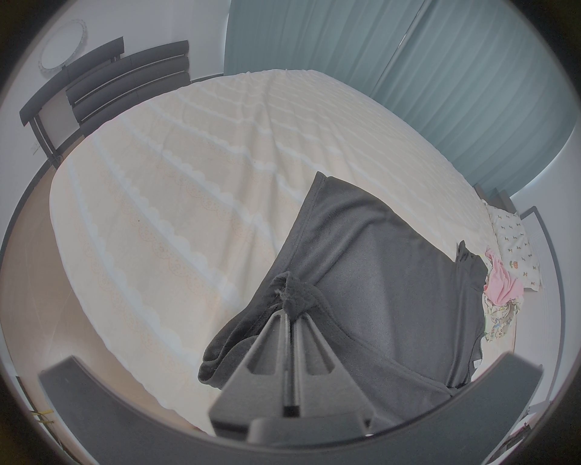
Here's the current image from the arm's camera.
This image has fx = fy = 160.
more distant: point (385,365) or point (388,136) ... Point (388,136).
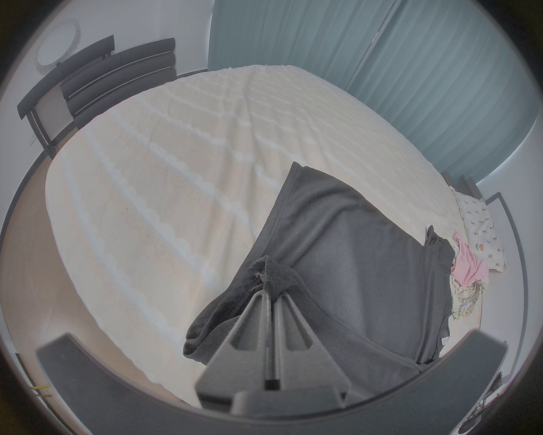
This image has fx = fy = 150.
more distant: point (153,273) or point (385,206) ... Point (385,206).
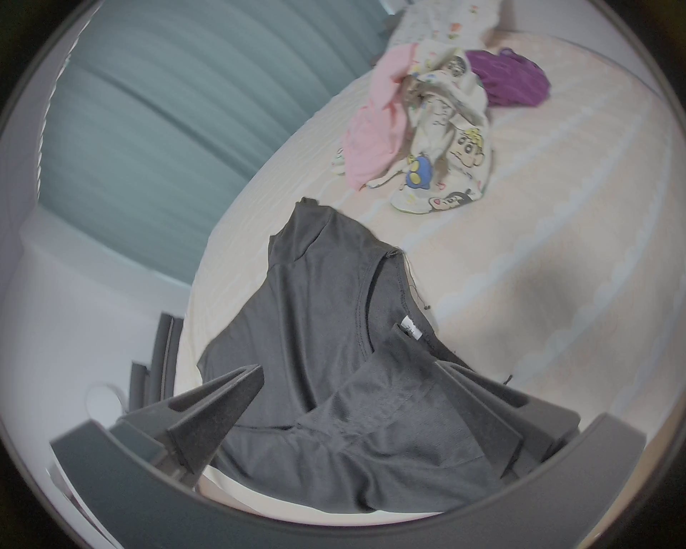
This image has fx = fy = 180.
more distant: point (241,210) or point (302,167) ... Point (241,210).
